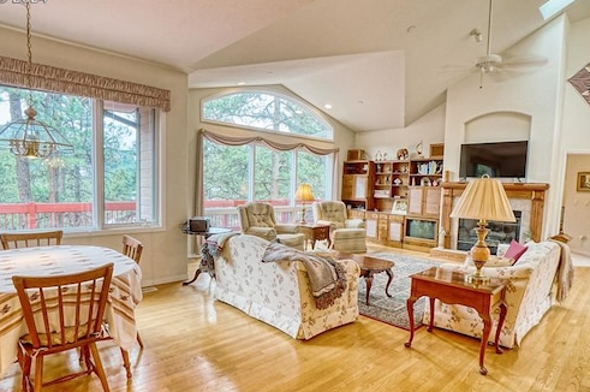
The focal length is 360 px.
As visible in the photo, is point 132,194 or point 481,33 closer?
point 132,194

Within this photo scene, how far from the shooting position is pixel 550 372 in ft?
8.69

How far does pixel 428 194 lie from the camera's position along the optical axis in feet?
24.8

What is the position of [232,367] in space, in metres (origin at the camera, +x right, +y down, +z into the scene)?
(-0.46, 1.25, 2.55)

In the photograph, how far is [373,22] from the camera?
4.45 meters

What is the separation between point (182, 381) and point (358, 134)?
26.1 ft

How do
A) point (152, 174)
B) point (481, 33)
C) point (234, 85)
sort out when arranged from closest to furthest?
point (152, 174) → point (481, 33) → point (234, 85)

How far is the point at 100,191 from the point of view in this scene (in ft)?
13.4

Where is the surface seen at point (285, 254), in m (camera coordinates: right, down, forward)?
(-0.08, 0.49, 2.96)

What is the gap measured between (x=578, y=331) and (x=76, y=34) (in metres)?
5.61

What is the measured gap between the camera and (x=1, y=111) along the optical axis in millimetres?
3512

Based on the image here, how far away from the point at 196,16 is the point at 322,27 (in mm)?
1599

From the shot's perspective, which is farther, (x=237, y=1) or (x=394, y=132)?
(x=394, y=132)

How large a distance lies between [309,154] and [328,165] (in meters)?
0.72

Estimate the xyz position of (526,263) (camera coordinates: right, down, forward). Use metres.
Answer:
(1.96, 0.58, 3.08)

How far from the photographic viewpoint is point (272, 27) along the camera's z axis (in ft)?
12.6

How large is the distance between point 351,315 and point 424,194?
16.0ft

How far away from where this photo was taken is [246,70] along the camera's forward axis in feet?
17.5

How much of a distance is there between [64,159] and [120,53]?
133 cm

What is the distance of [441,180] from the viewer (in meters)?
7.34

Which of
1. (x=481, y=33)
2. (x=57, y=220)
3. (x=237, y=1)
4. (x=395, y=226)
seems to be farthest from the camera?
(x=395, y=226)

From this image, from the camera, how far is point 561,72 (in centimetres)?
619

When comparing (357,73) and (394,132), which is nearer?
(357,73)
